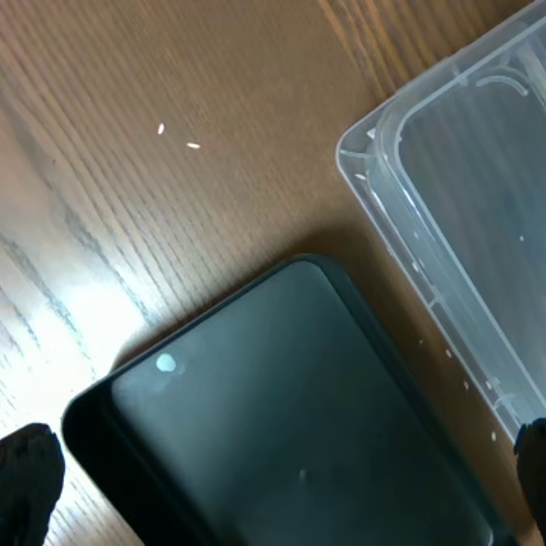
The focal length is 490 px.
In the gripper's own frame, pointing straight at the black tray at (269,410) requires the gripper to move down.
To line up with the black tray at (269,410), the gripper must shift left.
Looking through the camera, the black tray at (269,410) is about 326 millimeters away.
